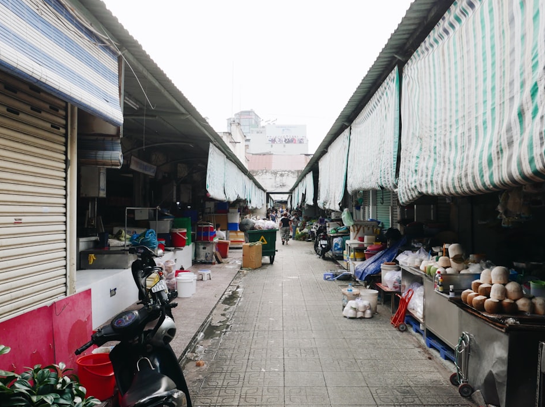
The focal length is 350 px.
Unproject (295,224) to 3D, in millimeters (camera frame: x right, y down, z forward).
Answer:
(1776, 1646, 27206)

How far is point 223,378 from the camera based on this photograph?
446 cm

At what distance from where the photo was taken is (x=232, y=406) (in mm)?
3833

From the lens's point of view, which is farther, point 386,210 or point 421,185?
point 386,210

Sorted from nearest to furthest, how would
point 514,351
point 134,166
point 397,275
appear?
point 514,351
point 397,275
point 134,166

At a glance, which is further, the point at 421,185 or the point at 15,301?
the point at 421,185

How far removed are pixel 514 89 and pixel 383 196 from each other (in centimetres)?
839

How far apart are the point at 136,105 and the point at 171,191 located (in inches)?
271

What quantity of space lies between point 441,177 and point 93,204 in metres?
6.54

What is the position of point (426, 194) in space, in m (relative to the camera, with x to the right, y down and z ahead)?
(1.96, -0.11, 4.40)

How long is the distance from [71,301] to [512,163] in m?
4.48

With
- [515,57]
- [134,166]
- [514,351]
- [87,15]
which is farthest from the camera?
[134,166]

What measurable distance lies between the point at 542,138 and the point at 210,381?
14.0ft

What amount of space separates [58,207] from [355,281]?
8.32 meters

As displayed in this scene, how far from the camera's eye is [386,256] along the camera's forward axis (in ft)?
26.3

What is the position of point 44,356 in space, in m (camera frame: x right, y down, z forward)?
(-2.20, 1.48, 3.43)

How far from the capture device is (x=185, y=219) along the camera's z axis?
11.2m

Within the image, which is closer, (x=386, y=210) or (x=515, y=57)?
(x=515, y=57)

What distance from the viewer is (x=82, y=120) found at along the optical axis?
15.3ft

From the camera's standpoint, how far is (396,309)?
276 inches

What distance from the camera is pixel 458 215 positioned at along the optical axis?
278 inches

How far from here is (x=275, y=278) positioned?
1099cm

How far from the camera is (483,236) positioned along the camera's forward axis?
647 cm
